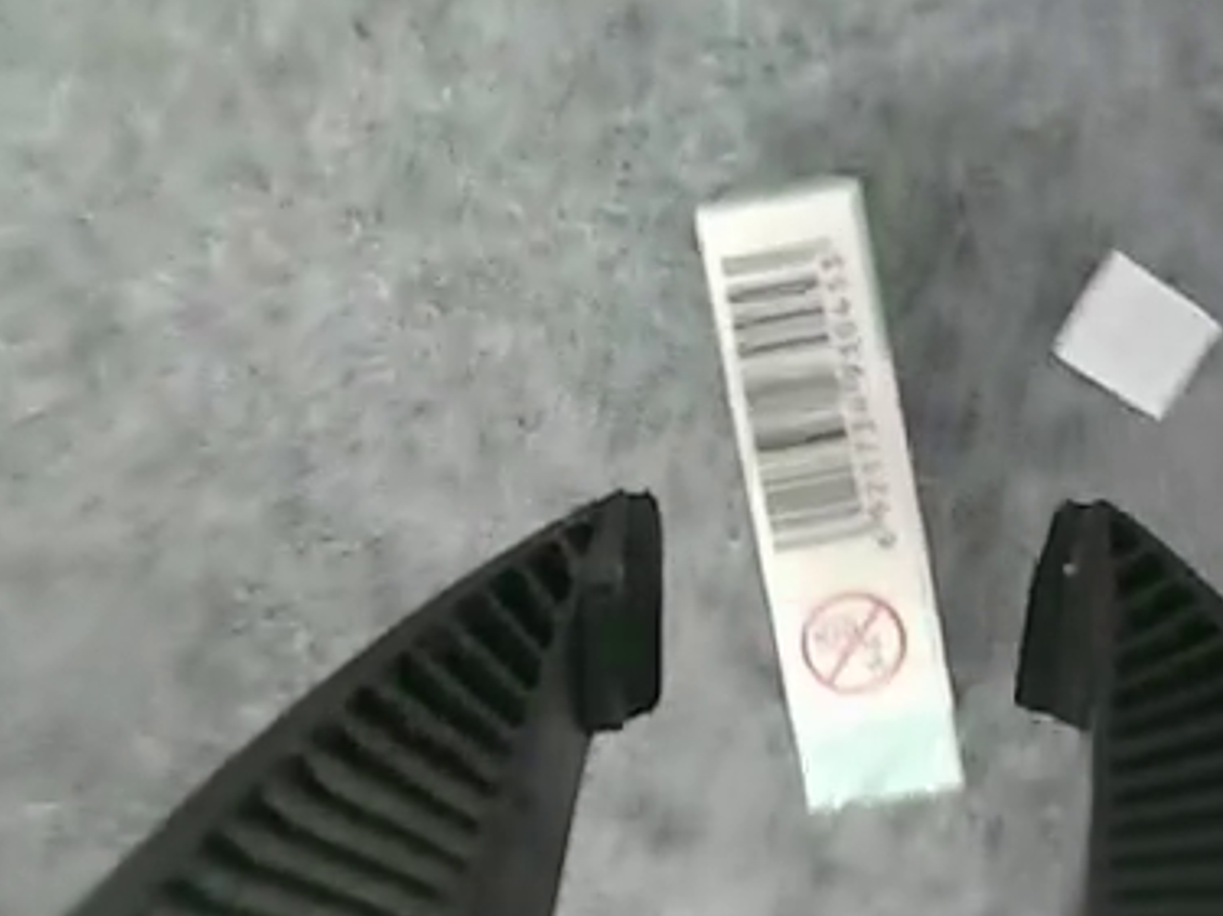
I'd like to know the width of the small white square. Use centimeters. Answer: approx. 1.4 centimeters
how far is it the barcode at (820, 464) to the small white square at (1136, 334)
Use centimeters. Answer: approx. 3.7 centimeters
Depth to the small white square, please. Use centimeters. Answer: approx. 15.2 centimeters
